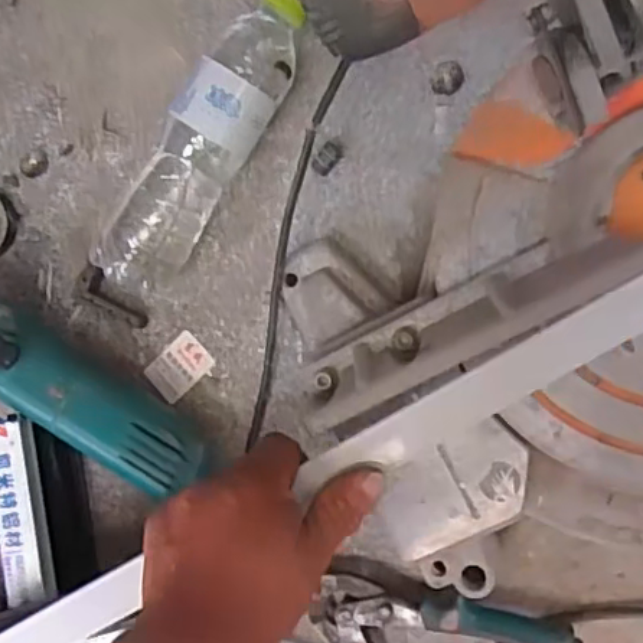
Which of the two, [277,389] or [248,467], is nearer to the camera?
[248,467]

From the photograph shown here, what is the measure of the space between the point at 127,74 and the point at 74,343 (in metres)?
0.201

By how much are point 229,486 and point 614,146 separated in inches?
10.91

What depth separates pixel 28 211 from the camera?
60.8cm

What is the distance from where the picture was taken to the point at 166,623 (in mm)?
363

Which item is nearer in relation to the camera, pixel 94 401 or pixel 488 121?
pixel 488 121

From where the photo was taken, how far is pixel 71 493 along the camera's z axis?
1.963 ft

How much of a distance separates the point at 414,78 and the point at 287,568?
337mm

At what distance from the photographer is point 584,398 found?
470 millimetres

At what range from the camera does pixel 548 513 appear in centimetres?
49.3

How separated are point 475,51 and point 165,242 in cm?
24.9

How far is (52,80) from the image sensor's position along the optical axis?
1.963 ft

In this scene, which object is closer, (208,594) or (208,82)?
(208,594)

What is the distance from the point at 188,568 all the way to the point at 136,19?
395 millimetres

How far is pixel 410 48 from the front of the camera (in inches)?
21.78

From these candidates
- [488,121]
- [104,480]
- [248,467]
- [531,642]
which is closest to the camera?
[248,467]

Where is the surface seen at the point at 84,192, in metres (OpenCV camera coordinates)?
(-0.176, -0.096, 0.599)

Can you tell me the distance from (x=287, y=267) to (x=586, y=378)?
0.209 m

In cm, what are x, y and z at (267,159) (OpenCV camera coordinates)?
(-3.8, -11.5, 57.2)

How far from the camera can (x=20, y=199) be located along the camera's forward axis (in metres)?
0.607

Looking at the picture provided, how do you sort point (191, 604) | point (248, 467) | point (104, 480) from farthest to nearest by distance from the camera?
point (104, 480)
point (248, 467)
point (191, 604)

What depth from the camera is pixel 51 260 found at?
608 mm

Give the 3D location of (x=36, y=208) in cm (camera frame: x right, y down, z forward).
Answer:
(-21.4, -8.5, 60.7)
